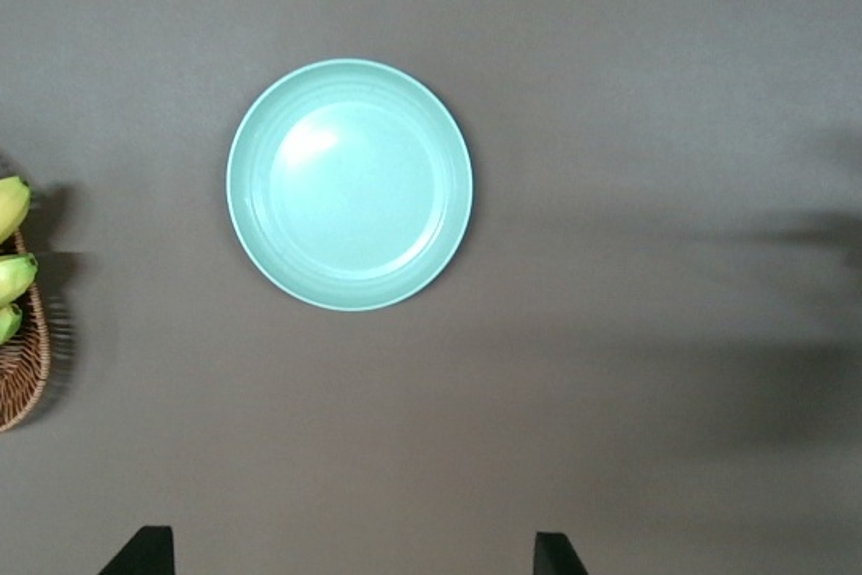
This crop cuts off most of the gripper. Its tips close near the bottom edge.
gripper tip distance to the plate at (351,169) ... 39.7 centimeters
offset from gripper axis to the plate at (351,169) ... left 2.5 centimeters, up 16.8 centimeters
